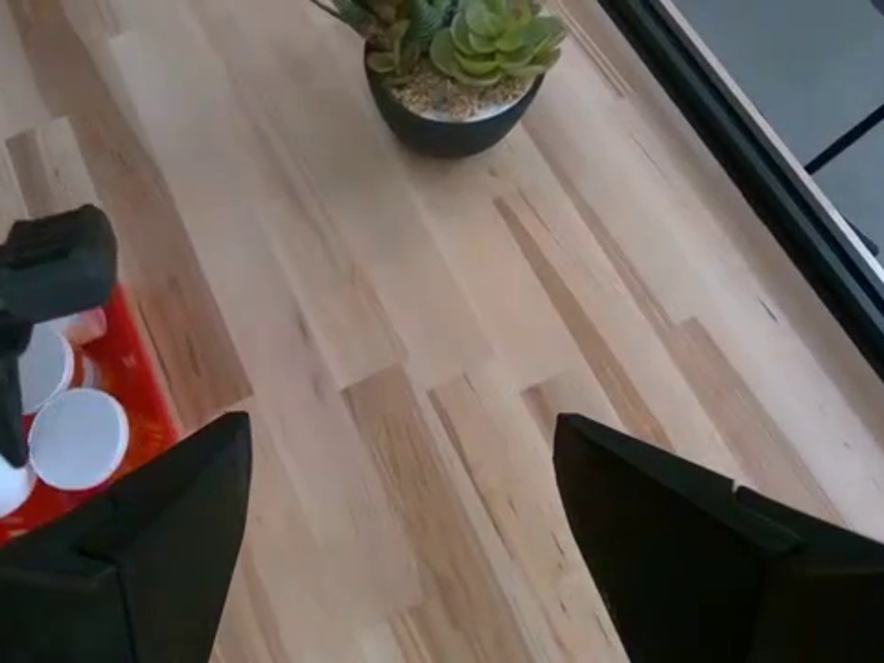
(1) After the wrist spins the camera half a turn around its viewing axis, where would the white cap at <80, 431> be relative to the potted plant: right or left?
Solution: right
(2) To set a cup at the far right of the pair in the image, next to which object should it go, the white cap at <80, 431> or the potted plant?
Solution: the potted plant
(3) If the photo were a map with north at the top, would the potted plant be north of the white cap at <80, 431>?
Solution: yes
